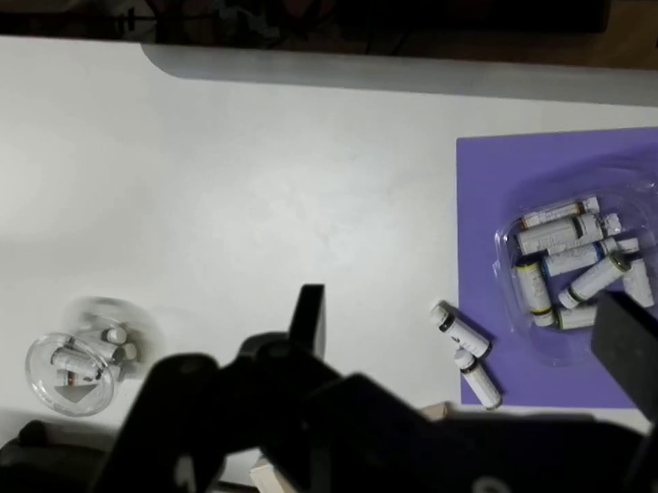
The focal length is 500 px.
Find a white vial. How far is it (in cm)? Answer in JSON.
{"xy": [473, 374], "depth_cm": 58.8}
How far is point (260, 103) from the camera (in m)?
0.555
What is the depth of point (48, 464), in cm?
69.2
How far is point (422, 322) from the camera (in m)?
0.605
